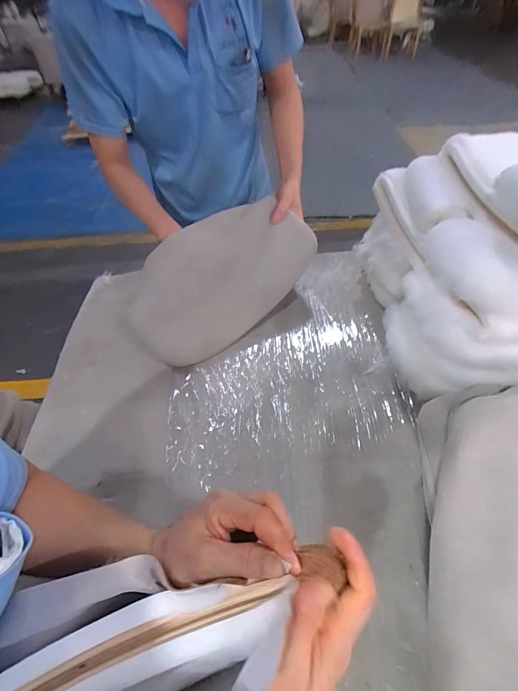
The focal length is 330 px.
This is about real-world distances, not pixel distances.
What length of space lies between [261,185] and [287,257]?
0.34 m

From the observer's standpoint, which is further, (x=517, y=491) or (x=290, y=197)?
(x=290, y=197)

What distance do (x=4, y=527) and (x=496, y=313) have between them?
0.62 meters

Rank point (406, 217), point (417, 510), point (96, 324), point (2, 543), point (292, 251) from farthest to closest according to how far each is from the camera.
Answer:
1. point (96, 324)
2. point (292, 251)
3. point (406, 217)
4. point (417, 510)
5. point (2, 543)

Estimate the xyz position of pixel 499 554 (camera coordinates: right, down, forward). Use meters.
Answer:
(0.255, 0.221, 0.346)

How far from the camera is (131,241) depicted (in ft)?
7.82

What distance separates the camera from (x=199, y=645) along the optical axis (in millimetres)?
250

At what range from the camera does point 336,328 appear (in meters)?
0.77

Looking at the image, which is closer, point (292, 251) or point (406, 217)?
point (406, 217)

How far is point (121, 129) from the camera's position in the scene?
2.286 feet

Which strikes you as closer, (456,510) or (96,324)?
(456,510)

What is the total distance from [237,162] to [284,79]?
209 millimetres

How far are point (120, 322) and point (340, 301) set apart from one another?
1.752 feet

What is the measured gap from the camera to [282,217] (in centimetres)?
74.6

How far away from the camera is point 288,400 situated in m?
0.66

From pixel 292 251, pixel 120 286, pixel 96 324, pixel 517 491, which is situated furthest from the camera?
pixel 120 286

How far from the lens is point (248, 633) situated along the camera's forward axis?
0.25m

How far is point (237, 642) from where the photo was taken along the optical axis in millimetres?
248

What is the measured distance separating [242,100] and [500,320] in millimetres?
676

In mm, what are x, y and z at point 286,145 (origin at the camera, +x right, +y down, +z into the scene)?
(75, -541, 882)

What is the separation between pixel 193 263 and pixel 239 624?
605 millimetres

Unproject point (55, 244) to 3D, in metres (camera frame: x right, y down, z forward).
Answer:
(-1.492, -0.735, 2.383)

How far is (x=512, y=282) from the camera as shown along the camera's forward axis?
1.476 ft
